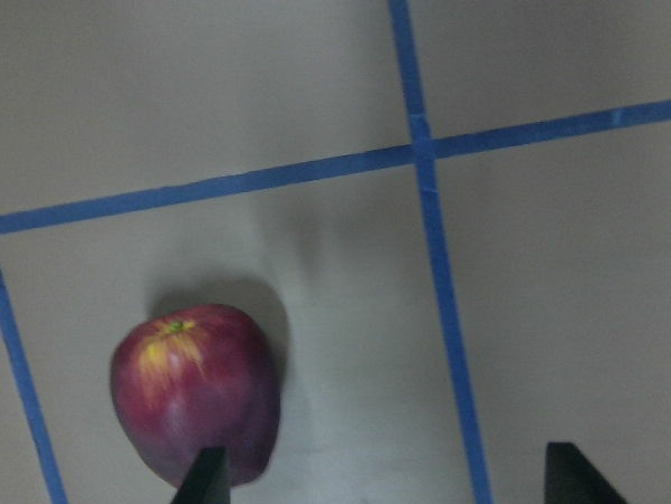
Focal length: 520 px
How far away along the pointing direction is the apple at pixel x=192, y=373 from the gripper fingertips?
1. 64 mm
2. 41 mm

1.

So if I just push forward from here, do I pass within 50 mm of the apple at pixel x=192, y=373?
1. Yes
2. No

2.

